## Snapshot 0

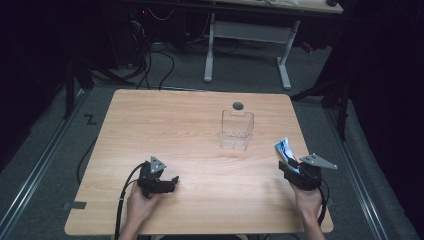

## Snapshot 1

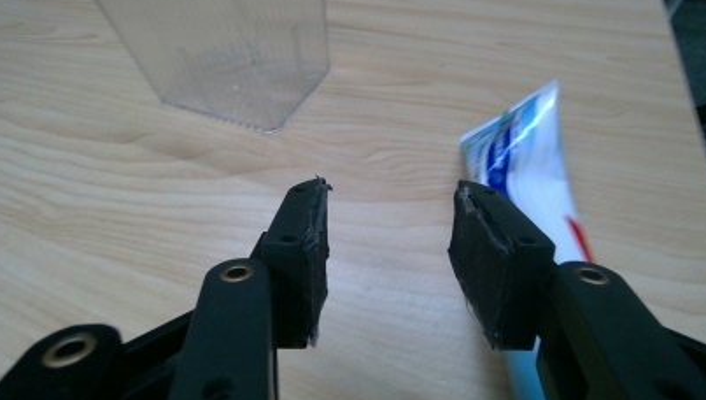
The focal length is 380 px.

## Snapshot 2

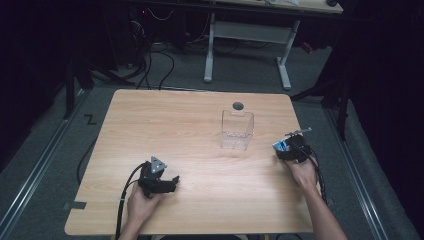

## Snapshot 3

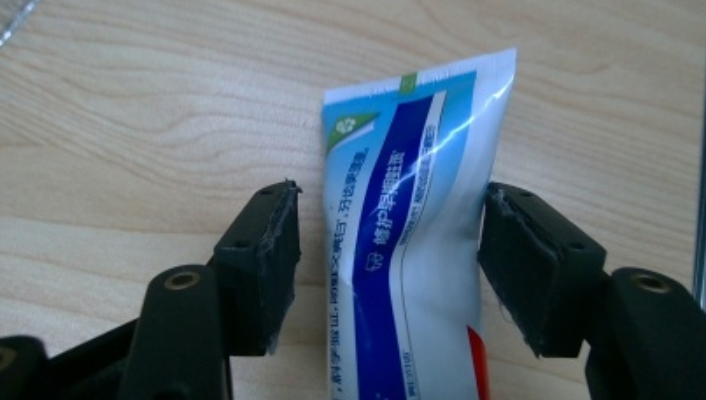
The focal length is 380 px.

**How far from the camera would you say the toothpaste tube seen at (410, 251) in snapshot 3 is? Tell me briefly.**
9.0 cm, roughly.

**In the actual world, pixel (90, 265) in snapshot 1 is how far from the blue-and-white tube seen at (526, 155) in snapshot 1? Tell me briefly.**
Estimated: 21.7 cm.

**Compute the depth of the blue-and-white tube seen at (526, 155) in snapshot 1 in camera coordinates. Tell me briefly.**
Depth: 17.1 cm.

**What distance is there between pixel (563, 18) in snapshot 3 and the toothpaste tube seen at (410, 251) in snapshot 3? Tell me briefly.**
About 12.0 cm, straight-line.

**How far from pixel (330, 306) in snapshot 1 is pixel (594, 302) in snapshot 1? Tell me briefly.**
12.1 cm

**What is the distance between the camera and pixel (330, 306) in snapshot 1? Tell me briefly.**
I'd say 16.8 cm.

